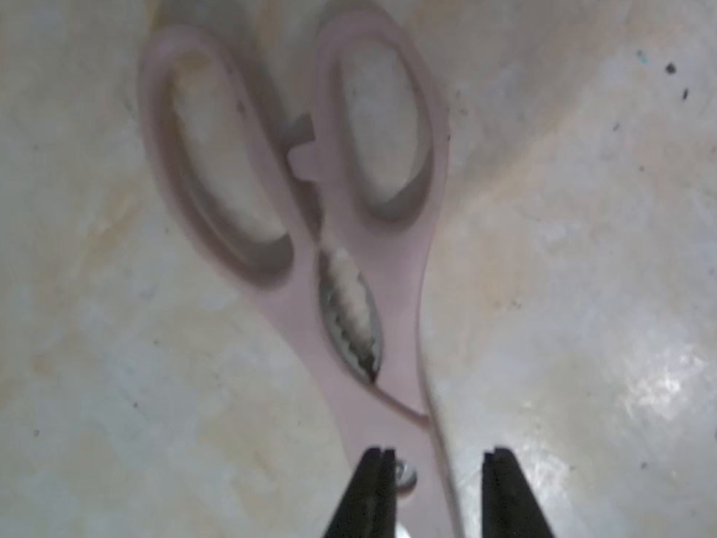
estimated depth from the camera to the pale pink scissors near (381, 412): 0.141 meters.
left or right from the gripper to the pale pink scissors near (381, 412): Left.
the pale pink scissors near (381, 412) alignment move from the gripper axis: Left 0.010 meters, then down 0.026 meters.
